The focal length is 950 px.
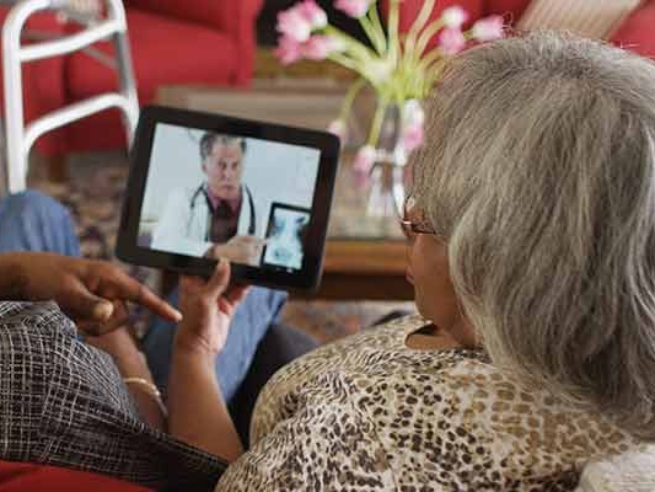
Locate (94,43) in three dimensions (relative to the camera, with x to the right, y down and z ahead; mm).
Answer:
(-663, -576, 2663)

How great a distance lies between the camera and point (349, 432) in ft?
2.68

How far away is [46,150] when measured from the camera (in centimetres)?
280

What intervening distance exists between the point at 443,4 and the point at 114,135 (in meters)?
1.05

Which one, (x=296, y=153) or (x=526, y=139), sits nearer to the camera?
(x=526, y=139)

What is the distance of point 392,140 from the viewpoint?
7.24 feet

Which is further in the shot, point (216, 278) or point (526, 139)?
point (216, 278)

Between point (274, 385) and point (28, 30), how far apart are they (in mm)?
1814

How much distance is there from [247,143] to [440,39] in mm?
856

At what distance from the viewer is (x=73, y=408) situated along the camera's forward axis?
88 cm

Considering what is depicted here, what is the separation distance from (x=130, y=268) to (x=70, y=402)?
1454 millimetres

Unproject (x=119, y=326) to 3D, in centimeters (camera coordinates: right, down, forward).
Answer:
(-28, 11, 128)

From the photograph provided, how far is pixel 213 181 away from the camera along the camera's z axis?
4.24ft

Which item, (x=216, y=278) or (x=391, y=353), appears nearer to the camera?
(x=391, y=353)

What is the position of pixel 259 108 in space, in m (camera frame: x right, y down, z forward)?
(-0.17, -0.35, 2.43)

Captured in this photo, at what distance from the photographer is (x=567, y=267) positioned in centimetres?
69

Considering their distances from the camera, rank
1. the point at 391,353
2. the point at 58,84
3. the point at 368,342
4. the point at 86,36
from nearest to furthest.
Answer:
the point at 391,353 → the point at 368,342 → the point at 86,36 → the point at 58,84

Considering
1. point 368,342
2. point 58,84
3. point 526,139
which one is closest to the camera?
point 526,139

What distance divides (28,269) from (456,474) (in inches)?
27.7

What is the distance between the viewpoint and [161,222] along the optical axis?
1.29m

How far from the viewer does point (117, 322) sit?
126cm

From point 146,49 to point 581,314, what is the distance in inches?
88.4

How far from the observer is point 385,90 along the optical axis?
2.11 metres
